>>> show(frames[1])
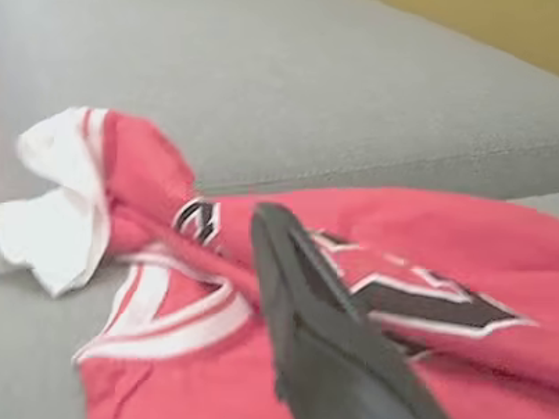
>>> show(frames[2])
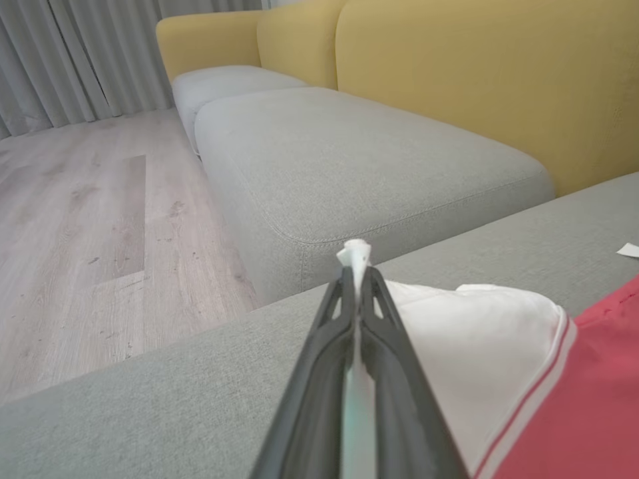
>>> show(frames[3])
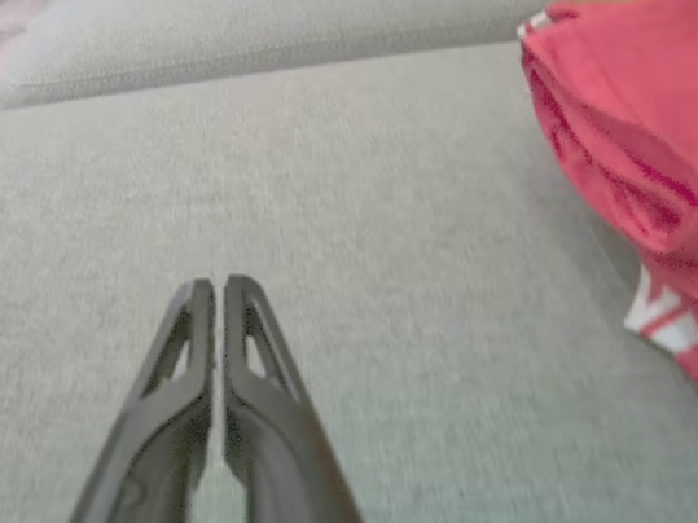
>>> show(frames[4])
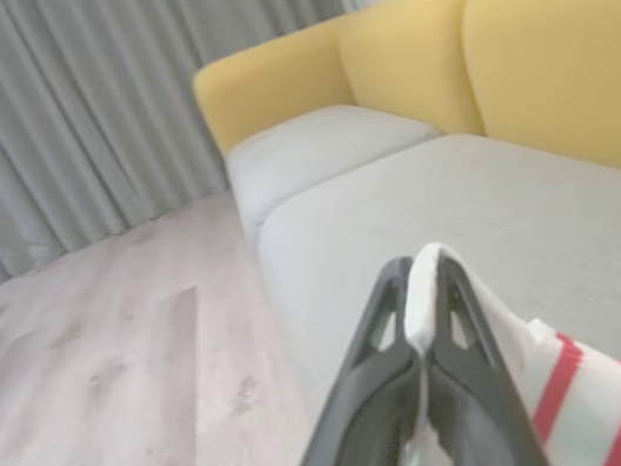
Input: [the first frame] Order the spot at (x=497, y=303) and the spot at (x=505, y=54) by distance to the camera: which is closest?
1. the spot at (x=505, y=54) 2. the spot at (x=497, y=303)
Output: 2. the spot at (x=497, y=303)
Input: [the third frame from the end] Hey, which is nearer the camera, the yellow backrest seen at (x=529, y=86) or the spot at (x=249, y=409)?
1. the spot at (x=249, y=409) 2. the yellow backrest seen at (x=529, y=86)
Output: 1. the spot at (x=249, y=409)
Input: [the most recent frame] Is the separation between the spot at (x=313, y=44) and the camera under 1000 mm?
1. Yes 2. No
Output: 2. No
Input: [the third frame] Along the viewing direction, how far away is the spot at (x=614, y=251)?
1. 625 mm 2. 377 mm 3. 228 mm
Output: 3. 228 mm
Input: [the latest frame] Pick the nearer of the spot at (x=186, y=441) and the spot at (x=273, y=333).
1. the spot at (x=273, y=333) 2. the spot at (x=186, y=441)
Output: 2. the spot at (x=186, y=441)
